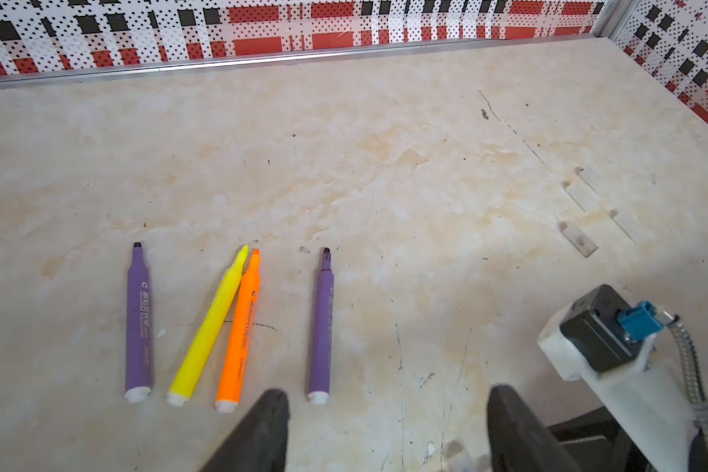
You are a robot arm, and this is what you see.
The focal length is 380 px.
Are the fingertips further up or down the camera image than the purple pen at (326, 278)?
Down.
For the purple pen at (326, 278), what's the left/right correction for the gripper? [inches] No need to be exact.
Left 2 inches.
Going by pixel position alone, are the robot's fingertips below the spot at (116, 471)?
No.
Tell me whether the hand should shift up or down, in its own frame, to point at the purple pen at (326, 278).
Down.
